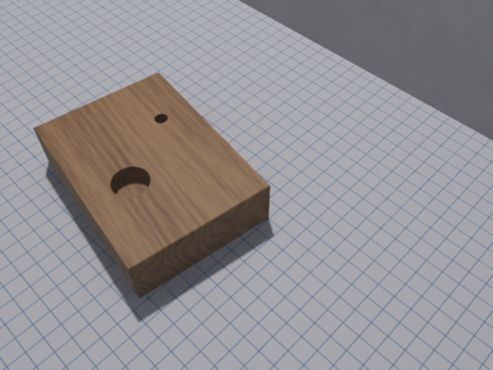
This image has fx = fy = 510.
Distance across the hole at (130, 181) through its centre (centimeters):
2.2 cm
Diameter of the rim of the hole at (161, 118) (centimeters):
0.8 cm
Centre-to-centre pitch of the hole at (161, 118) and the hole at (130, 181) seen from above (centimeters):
5.0 cm
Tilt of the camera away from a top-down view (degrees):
39 deg
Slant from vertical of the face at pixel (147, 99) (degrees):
90 deg
